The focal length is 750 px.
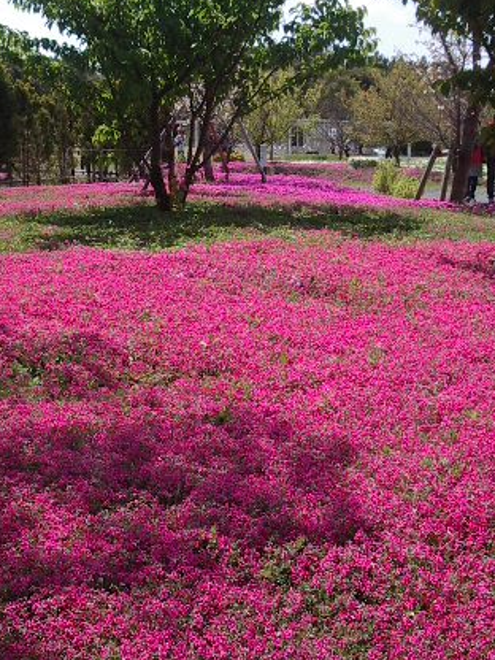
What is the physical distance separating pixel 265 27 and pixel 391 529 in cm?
1269

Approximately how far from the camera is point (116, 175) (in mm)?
35312

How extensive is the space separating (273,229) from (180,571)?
951cm

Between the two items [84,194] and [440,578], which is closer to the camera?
[440,578]

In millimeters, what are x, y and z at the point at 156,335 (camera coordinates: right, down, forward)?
(-789, 43, 6523)

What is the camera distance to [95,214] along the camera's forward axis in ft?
48.3

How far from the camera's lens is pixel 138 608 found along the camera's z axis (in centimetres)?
337

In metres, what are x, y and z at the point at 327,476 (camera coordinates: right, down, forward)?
(0.46, 0.83, 4.39)

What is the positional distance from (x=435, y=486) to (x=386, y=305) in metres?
3.70

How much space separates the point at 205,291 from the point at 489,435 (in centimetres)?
390

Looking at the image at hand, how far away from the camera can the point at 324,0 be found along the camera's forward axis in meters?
15.2

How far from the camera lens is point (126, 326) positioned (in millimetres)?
6709

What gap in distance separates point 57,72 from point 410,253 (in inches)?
344

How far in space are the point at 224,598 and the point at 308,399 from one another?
2.20 metres

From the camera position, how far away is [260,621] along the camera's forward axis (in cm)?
331

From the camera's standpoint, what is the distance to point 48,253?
32.6 ft

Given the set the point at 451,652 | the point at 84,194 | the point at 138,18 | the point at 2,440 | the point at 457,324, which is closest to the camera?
the point at 451,652

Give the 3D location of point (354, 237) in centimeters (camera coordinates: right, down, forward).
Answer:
(170, -148, 1190)

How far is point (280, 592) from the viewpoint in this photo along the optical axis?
3491 mm

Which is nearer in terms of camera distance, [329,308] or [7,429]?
[7,429]

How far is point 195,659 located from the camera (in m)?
3.12

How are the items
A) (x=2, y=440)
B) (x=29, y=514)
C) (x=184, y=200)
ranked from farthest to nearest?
(x=184, y=200) > (x=2, y=440) > (x=29, y=514)

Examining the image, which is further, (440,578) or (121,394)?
(121,394)
